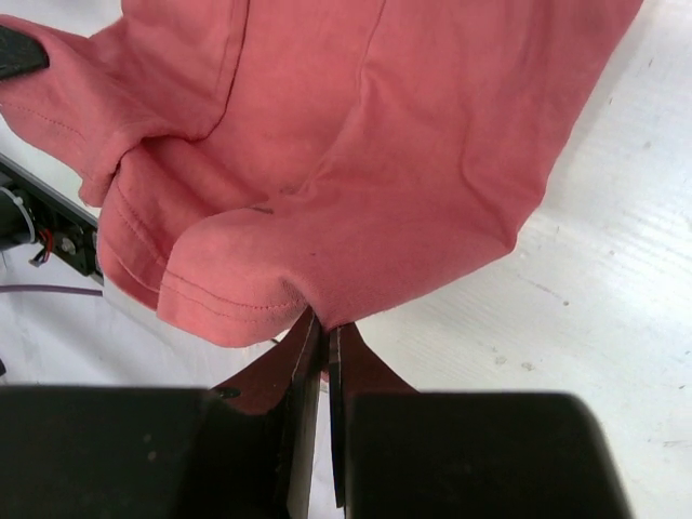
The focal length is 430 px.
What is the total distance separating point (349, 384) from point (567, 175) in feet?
0.54

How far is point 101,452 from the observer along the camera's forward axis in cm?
3.1

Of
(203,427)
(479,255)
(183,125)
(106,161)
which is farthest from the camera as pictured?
(183,125)

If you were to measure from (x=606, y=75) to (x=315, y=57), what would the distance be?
0.14 metres

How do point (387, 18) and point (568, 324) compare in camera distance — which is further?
point (568, 324)

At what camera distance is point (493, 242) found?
7.78 inches

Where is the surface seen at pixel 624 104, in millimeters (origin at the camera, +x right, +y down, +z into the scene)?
(113, -66, 171)

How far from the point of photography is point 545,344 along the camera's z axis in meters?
0.23

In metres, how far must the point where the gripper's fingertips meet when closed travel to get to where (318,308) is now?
0.03

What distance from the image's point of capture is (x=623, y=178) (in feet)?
0.60

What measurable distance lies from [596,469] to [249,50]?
0.868ft

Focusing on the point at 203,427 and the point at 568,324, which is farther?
the point at 568,324

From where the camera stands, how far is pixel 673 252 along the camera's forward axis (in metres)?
0.18

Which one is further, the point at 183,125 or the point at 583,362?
the point at 183,125

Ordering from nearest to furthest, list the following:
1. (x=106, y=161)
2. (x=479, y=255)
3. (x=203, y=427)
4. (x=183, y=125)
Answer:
(x=203, y=427) → (x=479, y=255) → (x=106, y=161) → (x=183, y=125)

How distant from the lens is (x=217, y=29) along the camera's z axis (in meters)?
0.24

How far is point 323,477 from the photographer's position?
6.3 cm

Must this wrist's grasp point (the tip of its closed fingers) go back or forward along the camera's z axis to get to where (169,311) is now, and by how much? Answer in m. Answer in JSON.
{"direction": "forward", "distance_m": 0.028}

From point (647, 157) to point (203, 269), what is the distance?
0.608 ft

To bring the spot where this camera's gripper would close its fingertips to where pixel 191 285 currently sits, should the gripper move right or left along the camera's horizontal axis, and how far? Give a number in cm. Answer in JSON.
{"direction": "left", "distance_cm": 5.3}

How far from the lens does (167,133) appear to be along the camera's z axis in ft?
0.76

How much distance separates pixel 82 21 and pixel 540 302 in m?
0.36

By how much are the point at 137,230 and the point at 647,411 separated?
0.28 metres

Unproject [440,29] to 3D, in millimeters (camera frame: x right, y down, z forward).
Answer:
(42, -105, 187)

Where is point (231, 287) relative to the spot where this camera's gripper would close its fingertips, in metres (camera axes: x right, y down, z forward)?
(-0.034, -0.009, 0.002)

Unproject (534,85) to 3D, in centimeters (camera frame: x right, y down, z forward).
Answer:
(7.9, -7.6, 17.7)

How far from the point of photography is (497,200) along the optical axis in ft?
0.65
